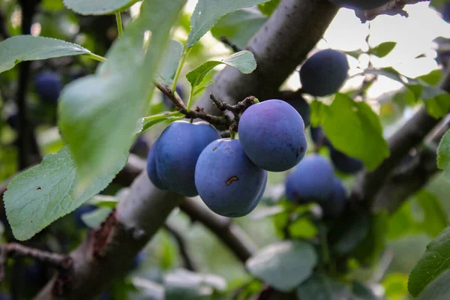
**Question:** Report the depth value at the blue plum at (229,179). (in cm) Just the number.
**Answer:** 34.2

**Question:** To grasp the blue plum at (229,179), what opening width is needed (cm)? Just the number.
**Answer:** 4.0

**Question:** Give me the depth of the green leaf at (49,193). (in cm) Just the number.
**Answer:** 34.9

